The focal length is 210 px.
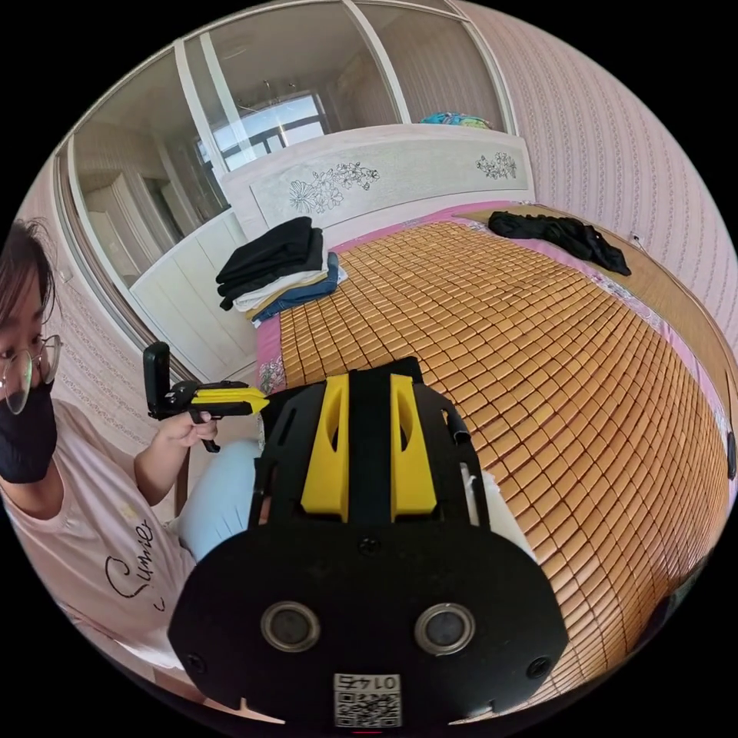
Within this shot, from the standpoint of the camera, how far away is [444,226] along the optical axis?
78.3cm

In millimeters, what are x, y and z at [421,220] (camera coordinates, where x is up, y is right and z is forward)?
(779, 251, 892)

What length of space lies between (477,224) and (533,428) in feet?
3.166

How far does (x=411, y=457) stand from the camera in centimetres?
7.2

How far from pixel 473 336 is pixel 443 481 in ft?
1.185

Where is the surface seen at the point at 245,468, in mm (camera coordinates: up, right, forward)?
(-166, -229, 335)

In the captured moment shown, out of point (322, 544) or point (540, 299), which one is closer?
point (322, 544)

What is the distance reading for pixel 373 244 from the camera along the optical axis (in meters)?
0.796

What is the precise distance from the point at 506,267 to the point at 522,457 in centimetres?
52.9

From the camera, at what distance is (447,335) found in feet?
1.248

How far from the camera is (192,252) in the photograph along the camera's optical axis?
76.8cm

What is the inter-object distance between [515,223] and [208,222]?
1.378m

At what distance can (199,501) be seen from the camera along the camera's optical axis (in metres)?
0.296

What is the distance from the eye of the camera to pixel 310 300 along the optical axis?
59.2cm

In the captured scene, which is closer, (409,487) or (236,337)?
(409,487)

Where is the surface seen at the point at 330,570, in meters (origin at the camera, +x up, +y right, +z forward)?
(-0.045, -0.009, 0.038)

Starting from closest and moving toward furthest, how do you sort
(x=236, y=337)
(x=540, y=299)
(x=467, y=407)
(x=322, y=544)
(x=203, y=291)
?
(x=322, y=544) < (x=467, y=407) < (x=540, y=299) < (x=203, y=291) < (x=236, y=337)

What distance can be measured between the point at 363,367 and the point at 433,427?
0.305 metres

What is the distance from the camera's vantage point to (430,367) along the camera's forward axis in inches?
13.58

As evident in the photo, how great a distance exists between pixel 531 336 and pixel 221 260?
1.319m

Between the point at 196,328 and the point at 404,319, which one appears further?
the point at 196,328

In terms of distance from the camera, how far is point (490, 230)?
70.0 cm

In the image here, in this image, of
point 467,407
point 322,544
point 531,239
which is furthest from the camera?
point 531,239
